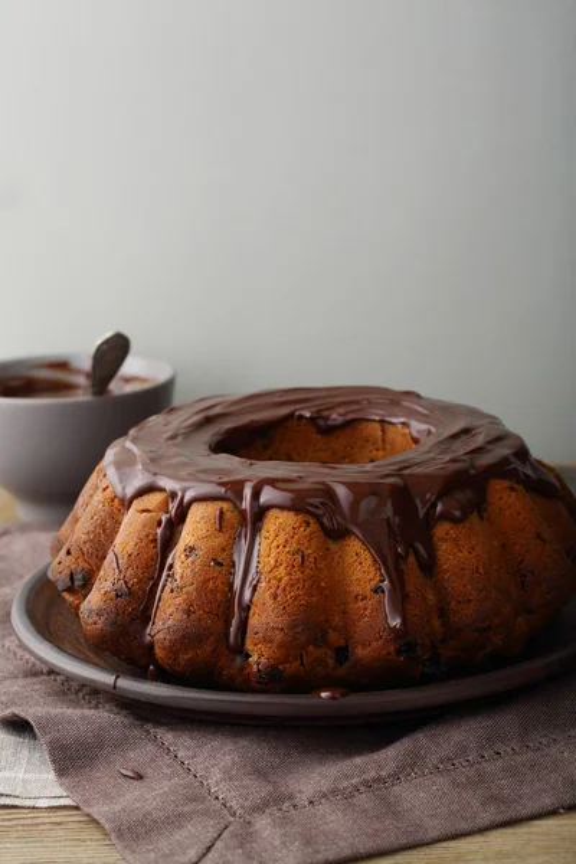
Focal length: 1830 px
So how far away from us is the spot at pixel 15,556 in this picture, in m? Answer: ~0.961 meters
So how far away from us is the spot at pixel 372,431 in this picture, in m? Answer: ~0.872 meters
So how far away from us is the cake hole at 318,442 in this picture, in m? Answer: ~0.875 meters
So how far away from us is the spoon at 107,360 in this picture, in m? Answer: ~1.009 meters
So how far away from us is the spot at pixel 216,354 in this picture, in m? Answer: ~1.132 meters
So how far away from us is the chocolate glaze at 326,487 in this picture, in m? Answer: ~0.749 meters
